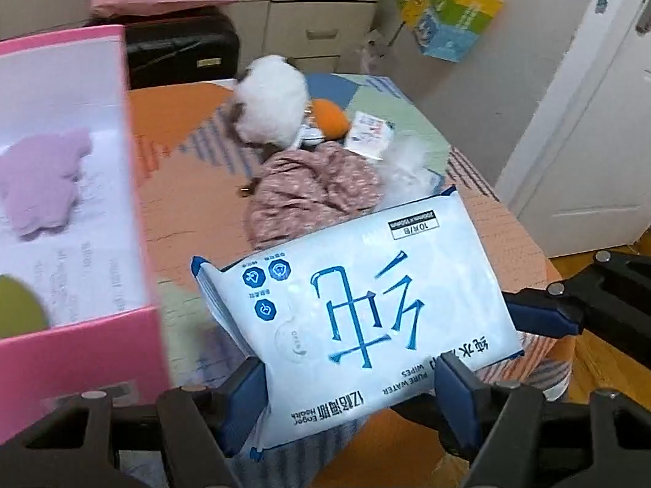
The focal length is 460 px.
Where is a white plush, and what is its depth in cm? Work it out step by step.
Location: (273, 96)
Edge pixels: (233, 95), (305, 112)
Size in pixels = sqrt((305 - 233)**2 + (112 - 95)**2) = 74 px
Physical size ~ 6.5 cm
Depth = focal length * physical size / size in pixels = 460 * 6.5 / 74 = 40.4 cm
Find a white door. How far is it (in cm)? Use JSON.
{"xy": [649, 66], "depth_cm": 80.8}
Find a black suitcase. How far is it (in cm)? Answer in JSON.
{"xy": [184, 48], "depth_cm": 80.4}
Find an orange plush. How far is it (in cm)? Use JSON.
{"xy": [331, 118], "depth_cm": 41.1}
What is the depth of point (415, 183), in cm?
36.6
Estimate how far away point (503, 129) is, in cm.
92.4
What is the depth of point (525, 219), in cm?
114.7
